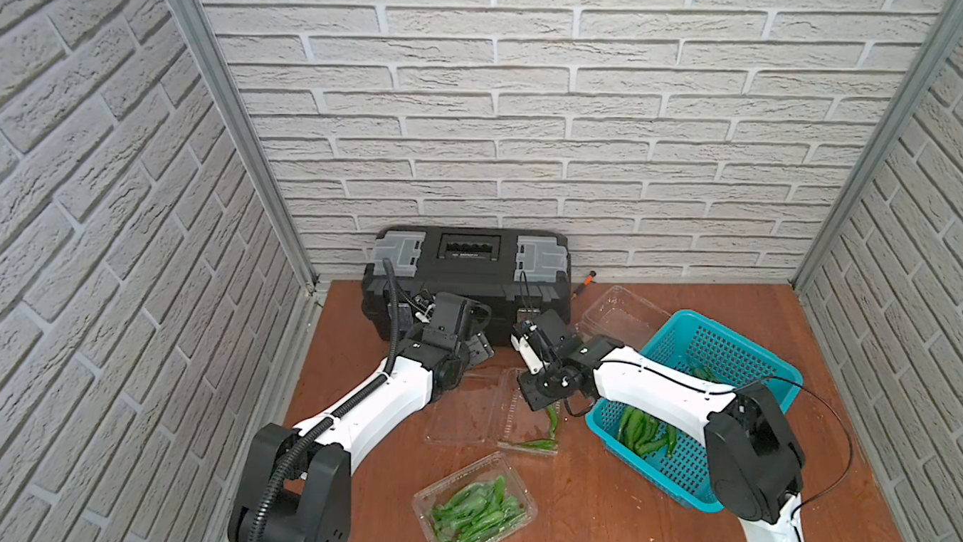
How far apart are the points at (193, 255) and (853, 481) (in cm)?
119.8
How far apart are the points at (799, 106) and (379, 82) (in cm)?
76.3
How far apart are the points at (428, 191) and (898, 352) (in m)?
0.960
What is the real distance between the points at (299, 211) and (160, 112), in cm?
37.1
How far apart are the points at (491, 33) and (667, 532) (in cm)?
87.7
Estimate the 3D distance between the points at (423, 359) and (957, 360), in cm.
82.2
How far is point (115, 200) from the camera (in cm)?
67.6
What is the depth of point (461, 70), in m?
0.898
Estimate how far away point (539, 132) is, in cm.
98.6
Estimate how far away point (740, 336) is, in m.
1.000
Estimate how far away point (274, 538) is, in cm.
46.3
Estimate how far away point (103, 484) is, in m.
0.667
